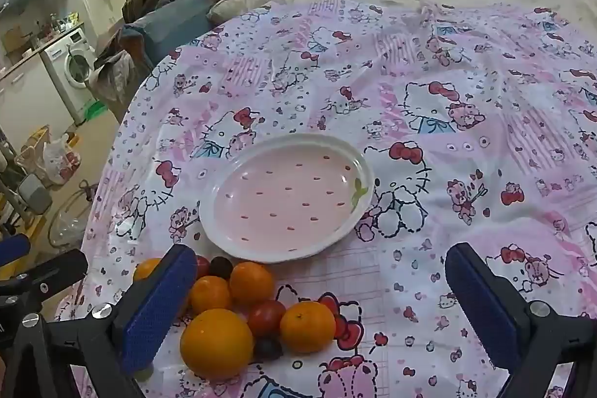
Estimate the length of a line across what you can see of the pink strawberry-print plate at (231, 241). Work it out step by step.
Actual span ≈ 19.3 cm
Opposite edges: (203, 226), (371, 170)
Span in the image = √((371 - 203)² + (226 - 170)²) = 177 px
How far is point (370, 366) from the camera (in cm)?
18.1
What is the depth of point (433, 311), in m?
0.209
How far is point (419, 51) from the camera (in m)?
0.529
